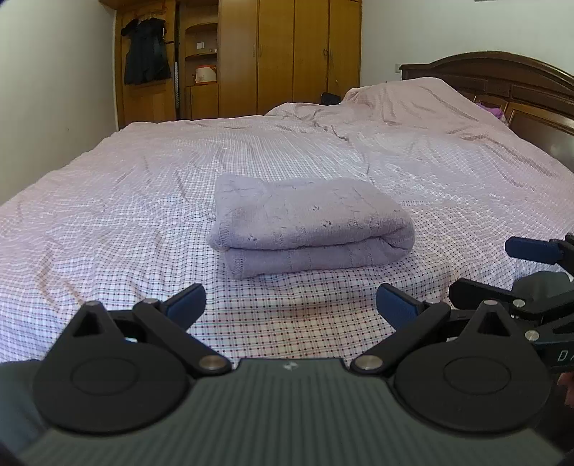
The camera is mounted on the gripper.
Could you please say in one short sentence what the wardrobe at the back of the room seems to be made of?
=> It seems to be made of wood.
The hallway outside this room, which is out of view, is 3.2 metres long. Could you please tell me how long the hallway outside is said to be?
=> 3.2 metres long
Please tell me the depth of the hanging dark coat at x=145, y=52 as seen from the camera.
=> The hanging dark coat at x=145, y=52 has a depth from the camera of 229 cm.
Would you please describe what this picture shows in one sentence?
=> A black gripper is held over a bed with a pale patterned sheet and a folded greyish-lilac fabric item on it, with a wooden wardrobe and a hanging dark garment in the background.
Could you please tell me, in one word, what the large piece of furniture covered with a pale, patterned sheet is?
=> Bed
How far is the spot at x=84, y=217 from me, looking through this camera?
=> Relative to the camera, the spot at x=84, y=217 sits at a depth of 37 cm.
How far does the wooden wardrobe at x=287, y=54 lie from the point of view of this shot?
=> Along the camera's viewing axis, the wooden wardrobe at x=287, y=54 is 247 cm out.
